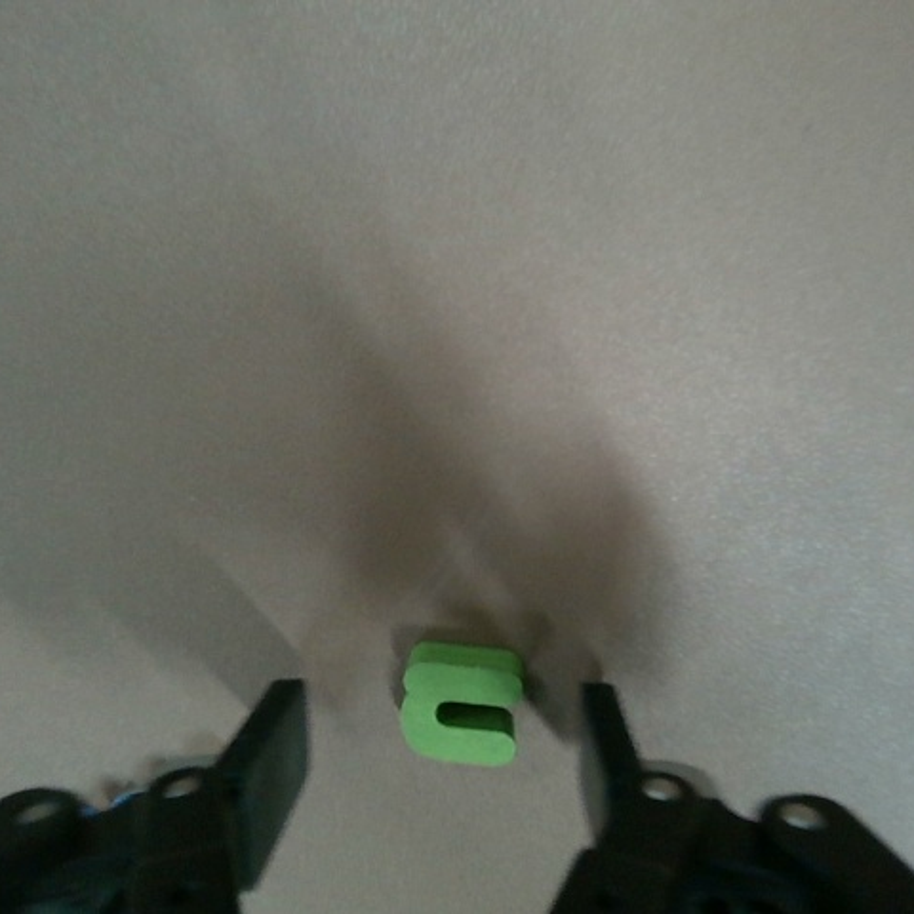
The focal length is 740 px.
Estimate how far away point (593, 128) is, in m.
0.123
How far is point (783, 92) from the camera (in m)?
0.121
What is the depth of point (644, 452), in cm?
13.9
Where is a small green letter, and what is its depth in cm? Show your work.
Pixel: (461, 697)
Edges: (453, 763), (468, 644)
Size in the image = √((468 − 453)² + (763 − 644)²) = 120 px
Physical size ≈ 2.5 cm
Depth = focal length × physical size ÷ size in the image = 740 × 2.5 ÷ 120 = 15.4 cm
